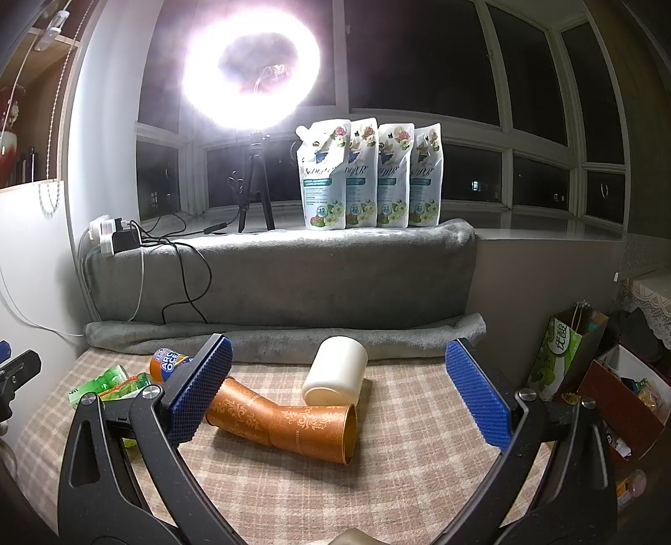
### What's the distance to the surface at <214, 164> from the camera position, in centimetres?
106.3 cm.

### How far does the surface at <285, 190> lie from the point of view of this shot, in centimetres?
113.2 cm.

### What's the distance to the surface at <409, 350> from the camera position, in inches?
14.9 in.

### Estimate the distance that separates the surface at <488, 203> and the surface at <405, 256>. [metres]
1.062 m.

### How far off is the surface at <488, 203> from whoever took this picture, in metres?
1.153 m.

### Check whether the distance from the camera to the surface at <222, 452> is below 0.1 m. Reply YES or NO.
NO.

